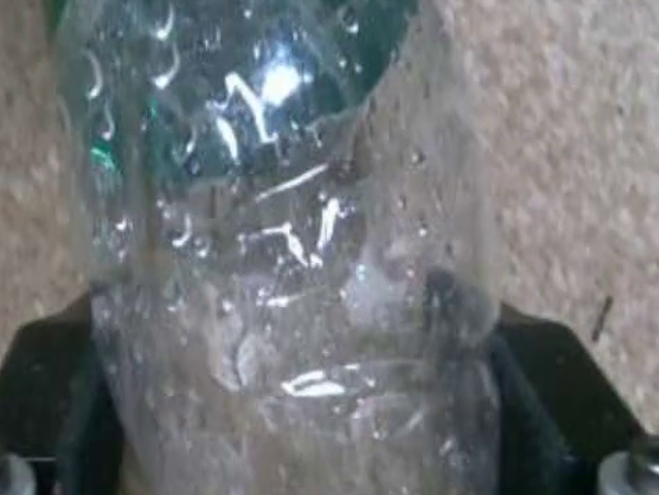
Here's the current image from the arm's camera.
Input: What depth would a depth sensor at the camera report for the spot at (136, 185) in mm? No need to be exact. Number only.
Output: 91
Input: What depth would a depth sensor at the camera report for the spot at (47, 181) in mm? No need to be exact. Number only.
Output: 123
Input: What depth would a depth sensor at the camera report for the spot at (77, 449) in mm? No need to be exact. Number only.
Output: 81
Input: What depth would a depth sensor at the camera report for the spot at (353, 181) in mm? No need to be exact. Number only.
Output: 93
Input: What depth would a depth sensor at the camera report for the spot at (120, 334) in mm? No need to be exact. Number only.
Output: 92
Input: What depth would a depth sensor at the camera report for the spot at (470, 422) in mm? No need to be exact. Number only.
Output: 98
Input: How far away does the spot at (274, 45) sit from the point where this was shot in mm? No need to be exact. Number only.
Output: 90
